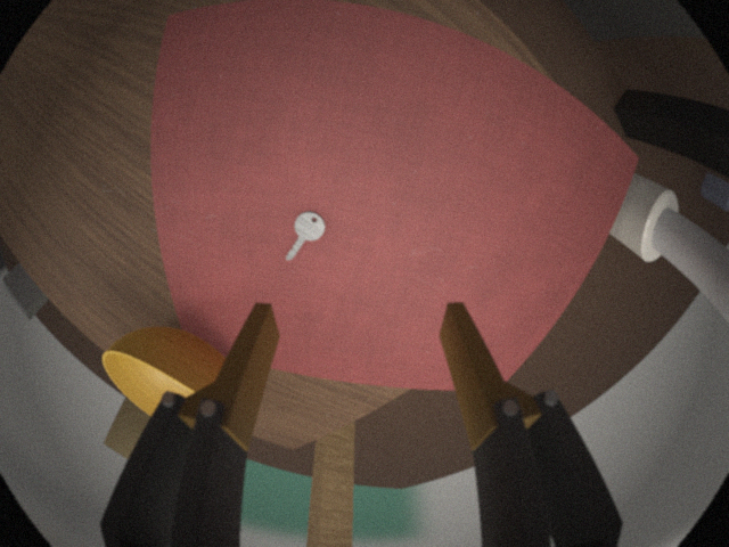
In the pointing direction, the distance still to close between the jaws and the key is 9.0 cm.
The remaining forward travel before the fingers are even with the bowl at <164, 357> is 2.7 cm.
For the fingertips to be even with the point at <395, 376>, the arm must advance 9.4 cm.
Taken left-right from the claw, the bowl is located 16.5 cm left.
